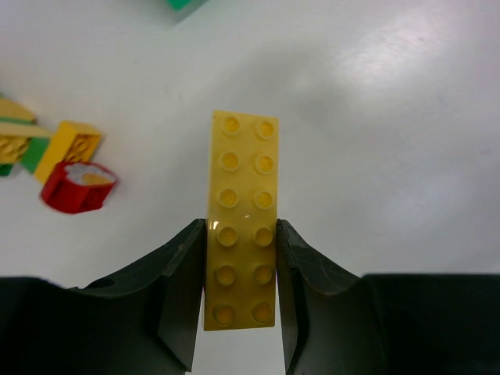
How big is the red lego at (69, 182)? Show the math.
Real span ≈ 5.3 cm
Endpoints: (51, 172), (102, 201)
Span in the image = √((102 − 51)² + (201 − 172)²) = 59 px
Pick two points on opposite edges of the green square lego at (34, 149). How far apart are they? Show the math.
Real span ≈ 3.3 cm
Endpoints: (25, 168), (41, 138)
Span in the image = √((41 − 25)² + (168 − 138)²) = 34 px
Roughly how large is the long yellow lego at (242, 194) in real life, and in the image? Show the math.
Real span ≈ 9.3 cm
Endpoints: (239, 328), (244, 114)
Span in the image = √((244 − 239)² + (328 − 114)²) = 214 px
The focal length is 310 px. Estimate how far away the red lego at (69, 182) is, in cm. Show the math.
Distance = focal length × real span ÷ span in the image = 310 × 5.3 ÷ 59 = 27.8 cm
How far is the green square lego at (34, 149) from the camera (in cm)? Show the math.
Distance = focal length × real span ÷ span in the image = 310 × 3.3 ÷ 34 = 30.1 cm
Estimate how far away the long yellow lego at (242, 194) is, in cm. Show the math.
Distance = focal length × real span ÷ span in the image = 310 × 9.3 ÷ 214 = 13.5 cm
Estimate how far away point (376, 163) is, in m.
0.303
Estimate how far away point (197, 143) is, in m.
0.311
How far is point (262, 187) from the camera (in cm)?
13.6
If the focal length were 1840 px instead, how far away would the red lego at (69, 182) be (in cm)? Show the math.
Distance = focal length × real span ÷ span in the image = 1840 × 5.3 ÷ 59 = 165.3 cm
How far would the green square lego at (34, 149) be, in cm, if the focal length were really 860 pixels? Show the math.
Distance = focal length × real span ÷ span in the image = 860 × 3.3 ÷ 34 = 83.5 cm
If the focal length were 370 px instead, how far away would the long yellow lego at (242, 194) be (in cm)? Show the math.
Distance = focal length × real span ÷ span in the image = 370 × 9.3 ÷ 214 = 16.1 cm
